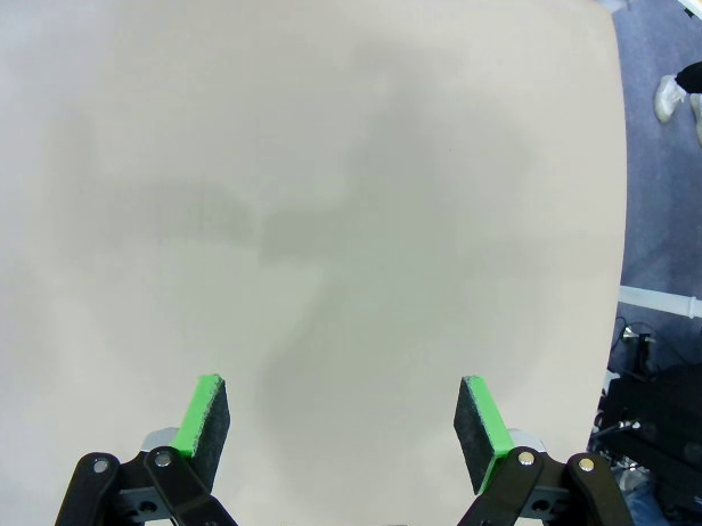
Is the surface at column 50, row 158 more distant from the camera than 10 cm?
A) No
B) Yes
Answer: B
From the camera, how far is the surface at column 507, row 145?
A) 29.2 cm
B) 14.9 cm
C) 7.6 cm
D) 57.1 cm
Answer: A
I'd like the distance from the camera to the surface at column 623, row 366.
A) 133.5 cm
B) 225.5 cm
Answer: A
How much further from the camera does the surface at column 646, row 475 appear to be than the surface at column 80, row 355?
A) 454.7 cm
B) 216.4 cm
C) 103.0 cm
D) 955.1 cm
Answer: C
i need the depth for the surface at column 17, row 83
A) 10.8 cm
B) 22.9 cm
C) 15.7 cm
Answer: B
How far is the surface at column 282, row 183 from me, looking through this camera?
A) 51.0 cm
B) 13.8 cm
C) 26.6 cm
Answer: C
